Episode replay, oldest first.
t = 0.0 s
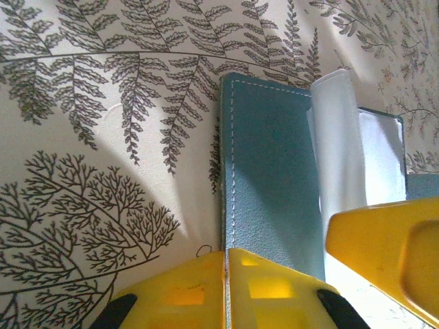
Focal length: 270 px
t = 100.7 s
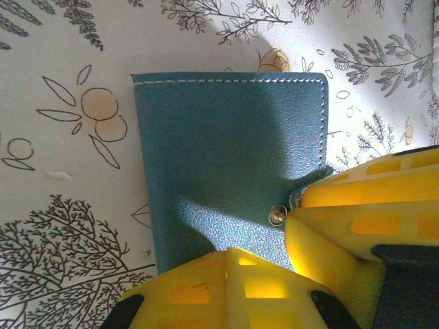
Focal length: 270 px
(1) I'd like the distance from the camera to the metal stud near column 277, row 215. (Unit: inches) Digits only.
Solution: 4.0
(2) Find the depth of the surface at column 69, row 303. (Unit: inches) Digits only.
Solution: 3.3
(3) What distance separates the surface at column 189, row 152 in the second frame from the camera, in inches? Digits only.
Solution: 3.2
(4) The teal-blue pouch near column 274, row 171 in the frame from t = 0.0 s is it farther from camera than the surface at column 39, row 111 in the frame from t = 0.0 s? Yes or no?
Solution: Yes.
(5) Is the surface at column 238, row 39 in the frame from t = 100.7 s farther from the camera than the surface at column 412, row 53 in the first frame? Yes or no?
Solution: No.
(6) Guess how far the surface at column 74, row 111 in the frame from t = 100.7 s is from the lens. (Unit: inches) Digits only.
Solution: 3.1
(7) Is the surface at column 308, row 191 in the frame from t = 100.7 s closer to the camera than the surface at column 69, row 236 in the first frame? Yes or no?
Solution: No.
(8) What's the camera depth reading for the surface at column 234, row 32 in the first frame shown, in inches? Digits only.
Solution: 4.3
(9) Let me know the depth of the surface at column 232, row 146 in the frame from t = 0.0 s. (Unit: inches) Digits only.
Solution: 4.0
